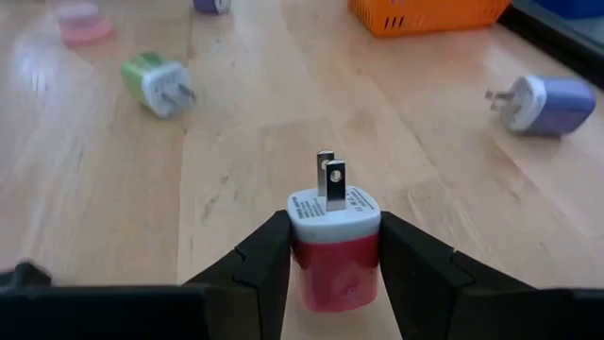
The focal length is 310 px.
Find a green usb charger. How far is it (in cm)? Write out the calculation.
Position in the image: (157, 83)
Edges: (141, 53), (177, 112)
Span in pixels = √((177 - 141)² + (112 - 53)²) = 69 px
Actual span ≈ 4.4 cm
Distance = focal length × actual span / span in pixels = 310 × 4.4 / 69 = 19.8 cm
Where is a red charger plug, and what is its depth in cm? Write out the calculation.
Position in the image: (335, 260)
Edges: (325, 150), (348, 310)
Span in pixels = √((348 - 325)² + (310 - 150)²) = 162 px
Actual span ≈ 5.3 cm
Distance = focal length × actual span / span in pixels = 310 × 5.3 / 162 = 10.1 cm
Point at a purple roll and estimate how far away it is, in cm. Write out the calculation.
Position in the image: (542, 102)
Edges: (539, 136), (541, 75)
Span in pixels = √((541 - 539)² + (136 - 75)²) = 61 px
Actual span ≈ 3.6 cm
Distance = focal length × actual span / span in pixels = 310 × 3.6 / 61 = 18.3 cm
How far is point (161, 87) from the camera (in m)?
0.187
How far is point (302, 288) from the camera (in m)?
0.101
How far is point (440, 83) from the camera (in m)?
0.232
